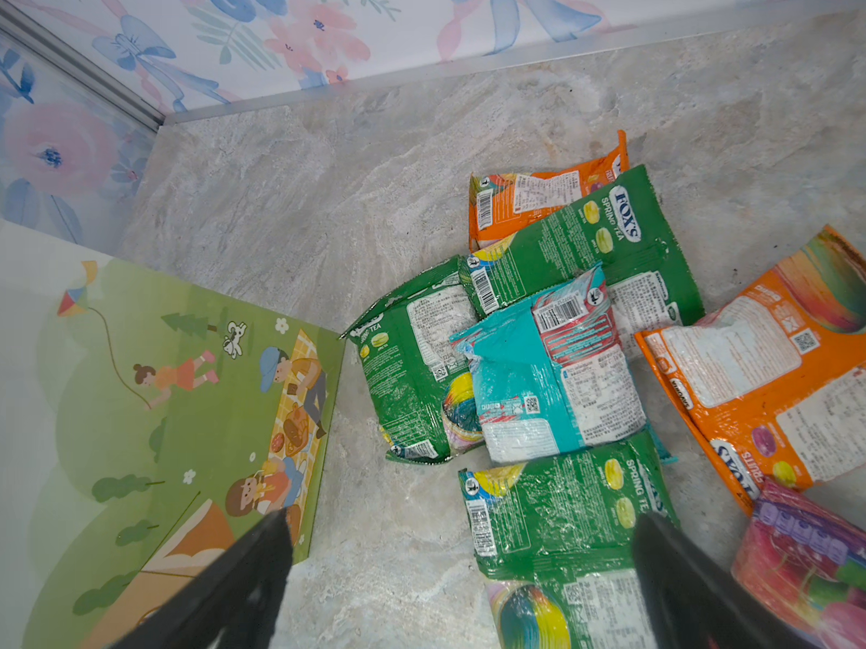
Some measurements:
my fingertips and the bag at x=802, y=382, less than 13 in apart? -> Yes.
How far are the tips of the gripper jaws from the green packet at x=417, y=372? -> 0.230 m.
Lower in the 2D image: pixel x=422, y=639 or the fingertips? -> Pixel x=422, y=639.
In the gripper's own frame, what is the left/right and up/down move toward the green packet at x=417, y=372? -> Left: 0.037 m, then down: 0.092 m.
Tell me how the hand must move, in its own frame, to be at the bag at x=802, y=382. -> Right: 0.216 m, then down: 0.045 m, then forward: 0.125 m.
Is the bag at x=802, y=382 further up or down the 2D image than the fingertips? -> Up.
